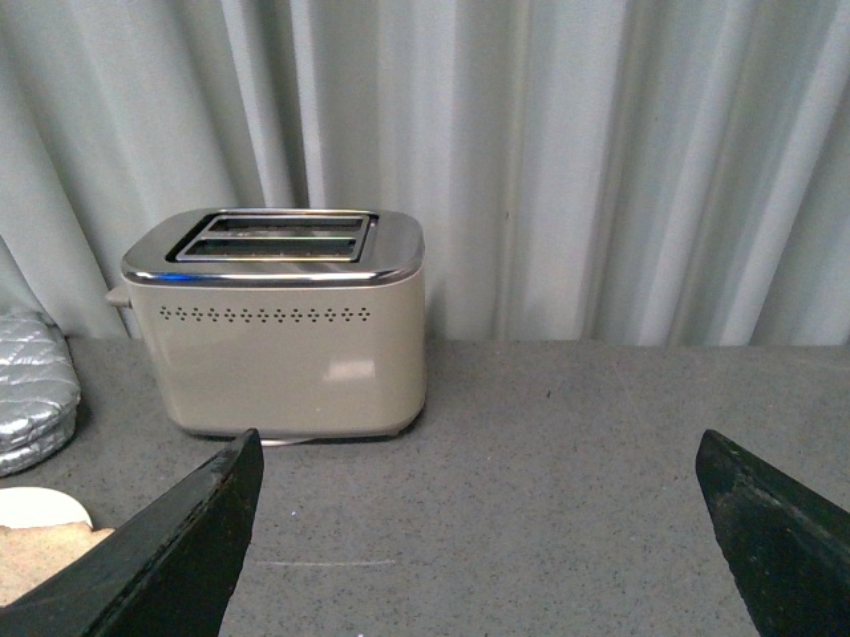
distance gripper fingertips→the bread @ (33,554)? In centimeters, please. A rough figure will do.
44 centimeters
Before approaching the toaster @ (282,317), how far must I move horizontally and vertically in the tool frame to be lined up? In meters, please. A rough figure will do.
0.12 meters to the left and 0.14 meters down
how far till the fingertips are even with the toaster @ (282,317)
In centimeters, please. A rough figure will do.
29 centimeters
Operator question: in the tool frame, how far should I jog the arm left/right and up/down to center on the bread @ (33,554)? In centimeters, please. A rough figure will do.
30 centimeters to the left and 27 centimeters down
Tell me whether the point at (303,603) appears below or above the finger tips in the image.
below
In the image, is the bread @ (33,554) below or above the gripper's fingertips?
below
